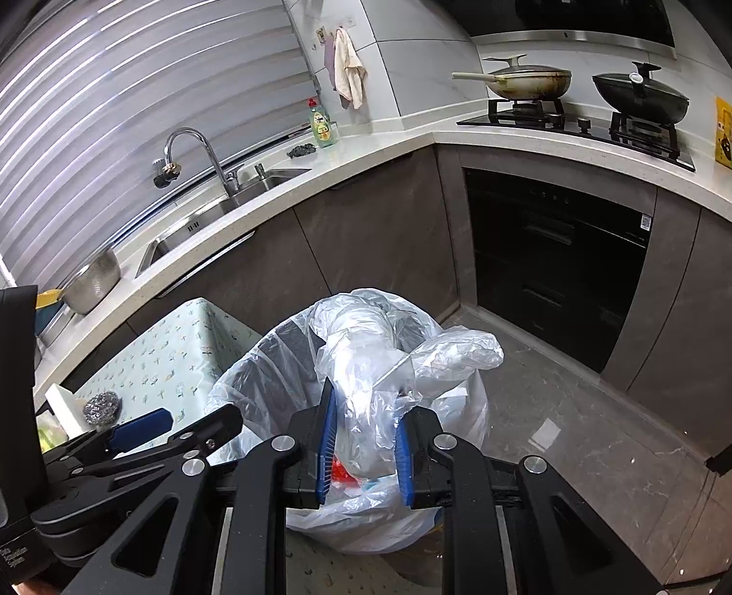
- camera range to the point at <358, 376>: 121 mm
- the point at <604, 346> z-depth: 707 mm
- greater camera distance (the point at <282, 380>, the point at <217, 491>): the point at <282, 380>
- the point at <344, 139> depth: 1115 mm
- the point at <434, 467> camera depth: 69 mm
